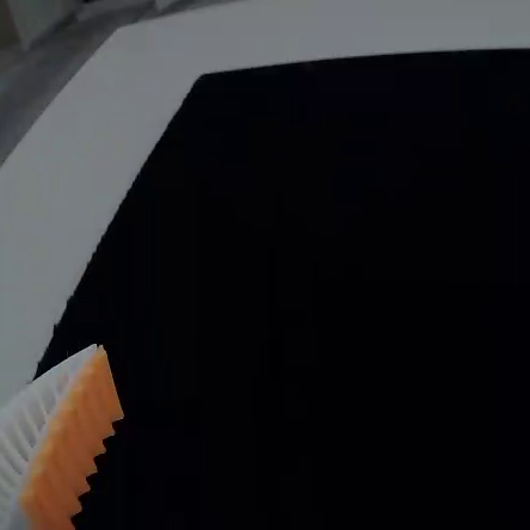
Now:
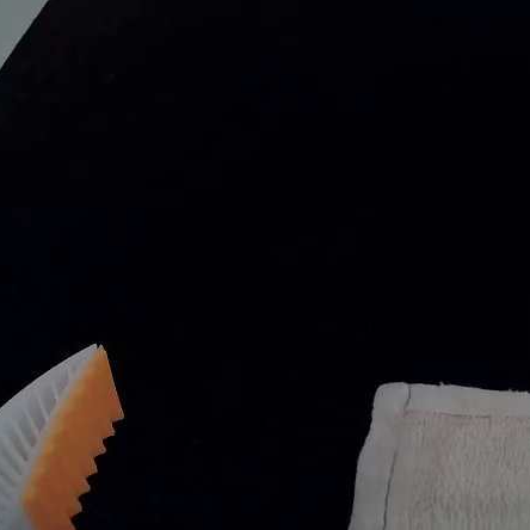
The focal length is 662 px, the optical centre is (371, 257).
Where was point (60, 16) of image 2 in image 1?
[214, 96]
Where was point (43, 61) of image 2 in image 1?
[203, 147]
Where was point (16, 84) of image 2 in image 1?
[174, 168]
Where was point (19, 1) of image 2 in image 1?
[162, 67]
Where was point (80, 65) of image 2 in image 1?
[246, 159]
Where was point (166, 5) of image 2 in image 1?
[332, 102]
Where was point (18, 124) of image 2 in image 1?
[182, 216]
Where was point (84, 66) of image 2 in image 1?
[250, 161]
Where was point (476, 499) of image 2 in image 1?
out of view
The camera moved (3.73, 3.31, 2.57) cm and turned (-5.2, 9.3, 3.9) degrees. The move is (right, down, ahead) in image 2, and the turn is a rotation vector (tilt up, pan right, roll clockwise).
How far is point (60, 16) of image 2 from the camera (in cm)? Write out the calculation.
Match in image 1: (214, 96)
Lens distortion: too large to triangulate
Estimated depth ~ 46.1 cm
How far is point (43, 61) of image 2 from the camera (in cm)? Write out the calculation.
Match in image 1: (203, 147)
Lens distortion: too large to triangulate
Estimated depth ~ 40.9 cm
